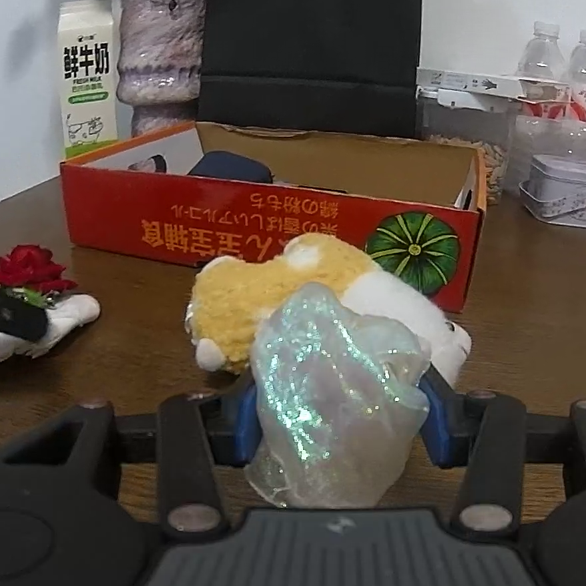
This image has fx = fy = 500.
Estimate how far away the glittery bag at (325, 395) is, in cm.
11.4
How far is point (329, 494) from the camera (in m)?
0.10
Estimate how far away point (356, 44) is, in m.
0.50
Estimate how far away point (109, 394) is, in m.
0.22
